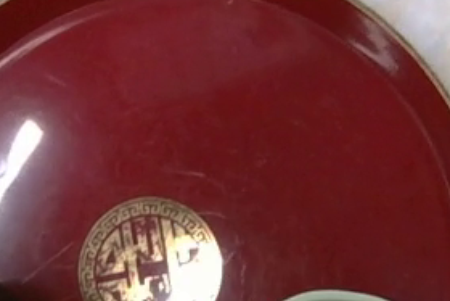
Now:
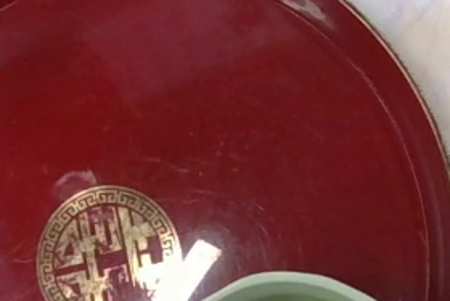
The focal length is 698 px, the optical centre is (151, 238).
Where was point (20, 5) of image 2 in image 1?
[70, 18]
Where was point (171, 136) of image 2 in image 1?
[215, 152]
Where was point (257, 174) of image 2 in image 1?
[299, 193]
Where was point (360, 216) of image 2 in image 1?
[398, 237]
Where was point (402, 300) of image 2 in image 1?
out of view
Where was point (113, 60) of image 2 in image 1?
[160, 76]
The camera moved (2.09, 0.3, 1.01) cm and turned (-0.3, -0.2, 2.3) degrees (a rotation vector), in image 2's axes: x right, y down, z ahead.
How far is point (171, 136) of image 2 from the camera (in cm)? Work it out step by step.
Match in image 1: (215, 152)
Lens distortion: small
Corrected for the turn = (215, 152) rotated by (0.3, 0.2, -2.3) degrees = (214, 146)
Disparity in x = 214 - 171 = 43 px
Pixels from centre = 214 - 151 = 63 px
Depth = (focal length × move right - pixels from centre × move ahead) / disparity = (698 × 2.09 - 63 × 1.01) / 43 = (1458.82 - 63.63) / 43 = 1395.19 / 43 = 32.4 cm
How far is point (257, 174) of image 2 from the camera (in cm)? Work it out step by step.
Match in image 1: (299, 193)
Lens distortion: small
Corrected for the turn = (299, 193) rotated by (0.3, 0.2, -2.3) degrees = (300, 183)
Disparity in x = 300 - 257 = 43 px
Pixels from centre = 300 - 151 = 149 px
Depth = (focal length × move right - pixels from centre × move ahead) / disparity = (698 × 2.09 - 149 × 1.01) / 43 = (1458.82 - 150.49) / 43 = 1308.33 / 43 = 30.4 cm
